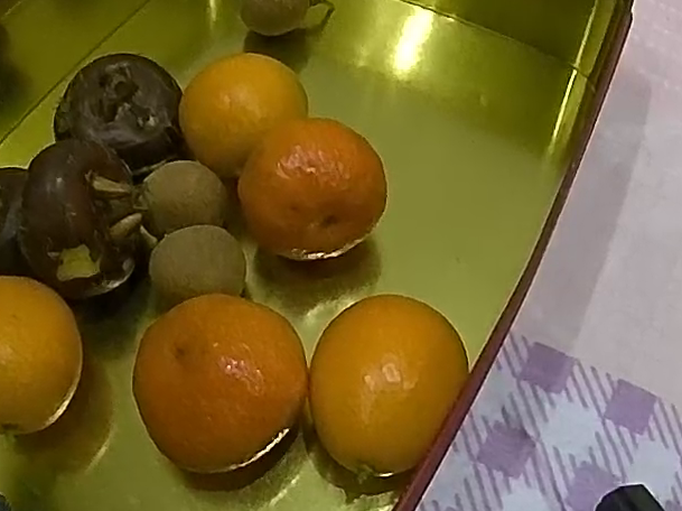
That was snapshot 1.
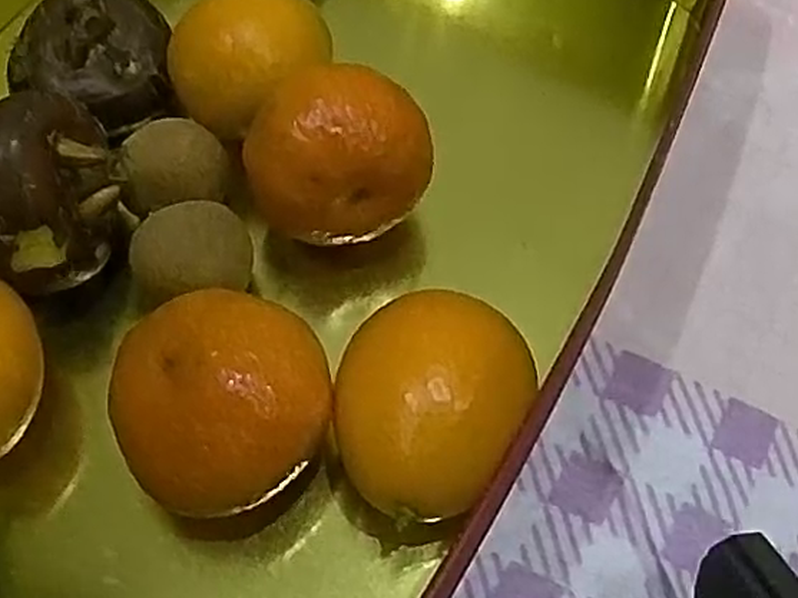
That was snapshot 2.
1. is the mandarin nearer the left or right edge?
left
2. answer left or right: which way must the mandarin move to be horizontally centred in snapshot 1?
right
